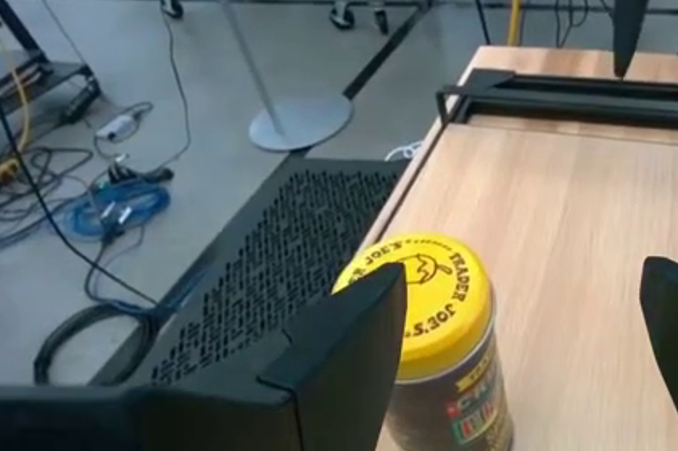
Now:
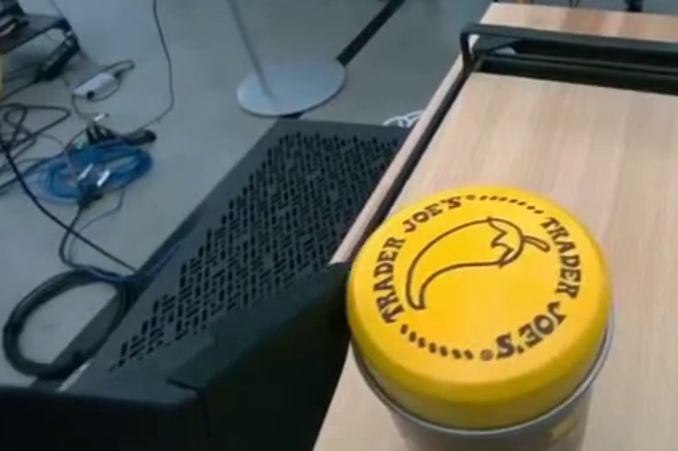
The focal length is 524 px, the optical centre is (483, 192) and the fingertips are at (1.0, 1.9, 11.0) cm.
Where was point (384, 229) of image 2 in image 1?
[354, 262]
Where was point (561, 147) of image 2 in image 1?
[518, 187]
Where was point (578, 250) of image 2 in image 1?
[469, 272]
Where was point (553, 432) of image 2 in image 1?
[458, 385]
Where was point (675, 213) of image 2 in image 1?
[607, 239]
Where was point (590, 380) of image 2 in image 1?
[476, 351]
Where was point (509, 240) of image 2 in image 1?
[428, 268]
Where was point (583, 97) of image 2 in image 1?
[539, 143]
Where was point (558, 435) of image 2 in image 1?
[463, 388]
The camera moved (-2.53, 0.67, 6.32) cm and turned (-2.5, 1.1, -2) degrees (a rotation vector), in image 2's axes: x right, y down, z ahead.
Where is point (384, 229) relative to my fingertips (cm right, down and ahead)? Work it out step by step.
In image 1: (354, 262)
Lens distortion: small
With the camera's turn undone = (354, 262) rotated by (2.5, -1.1, 2) degrees = (342, 234)
Parallax in x = 342 - 384 = -42 px
Pixels from centre = 342 - 483 = -141 px
Depth = (focal length · move right - pixels from centre · move ahead) / parallax = (524 · (-2.53) - (-141) · 6.32) / (-42) = (-1325.72 - (-891.12)) / (-42) = -434.6 / (-42) = 10.3 cm
Right of the camera = (x - centre x) · depth / focal length = (384 - 483) · 10.3 / 524 = -1.9 cm
Down from the camera = (y - centre y) · depth / focal length = (229 - 192) · 10.3 / 524 = 0.7 cm
Offset = (right, down, depth) - fingertips = (-1.9, 0.7, 10.3) - (1.0, 1.9, 11.0) = (-2.9, -1.2, -0.7) cm
If I closed now, would that point be between the fingertips? maybe
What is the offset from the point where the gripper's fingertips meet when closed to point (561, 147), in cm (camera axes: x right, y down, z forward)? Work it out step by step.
In image 1: (518, 187)
Lens distortion: small
With the camera's turn undone = (518, 187) rotated by (2.5, -1.1, 2) degrees = (508, 165)
Parallax in x = 508 - 561 = -53 px
Pixels from centre = 508 - 483 = 25 px
Depth = (focal length · move right - pixels from centre · move ahead) / parallax = (524 · (-2.53) - 25 · 6.32) / (-53) = (-1325.72 - 158) / (-53) = -1483.72 / (-53) = 28.0 cm
Right of the camera = (x - centre x) · depth / focal length = (561 - 483) · 28.0 / 524 = 4.2 cm
Down from the camera = (y - centre y) · depth / focal length = (147 - 192) · 28.0 / 524 = -2.4 cm
Offset = (right, down, depth) - fingertips = (4.2, -2.4, 28.0) - (1.0, 1.9, 11.0) = (3.2, -4.3, 17.0) cm
If I closed now, would that point be between the fingertips? no
